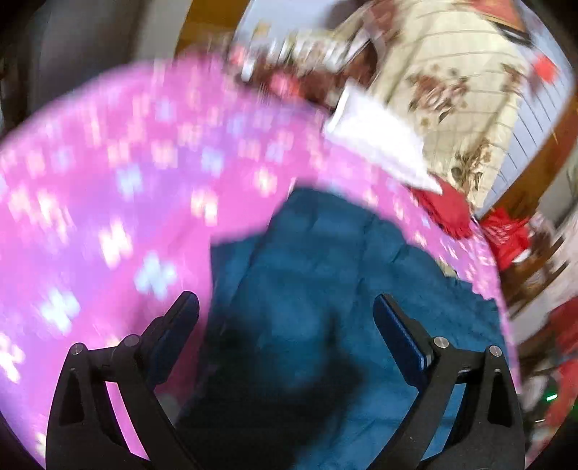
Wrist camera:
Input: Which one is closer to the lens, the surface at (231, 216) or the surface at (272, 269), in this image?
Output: I'd say the surface at (272, 269).
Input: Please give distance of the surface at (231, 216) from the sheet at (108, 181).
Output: roughly 0.164 m
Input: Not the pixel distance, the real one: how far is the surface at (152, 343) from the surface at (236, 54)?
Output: It comes to 0.911 m.
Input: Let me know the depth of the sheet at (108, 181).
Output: The camera is 0.200 m from the sheet at (108, 181).
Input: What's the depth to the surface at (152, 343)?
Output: It's 0.062 m away.
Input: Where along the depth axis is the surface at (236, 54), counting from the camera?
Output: 0.609 m.
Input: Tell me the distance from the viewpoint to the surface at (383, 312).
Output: It's roughly 0.092 m from the lens.
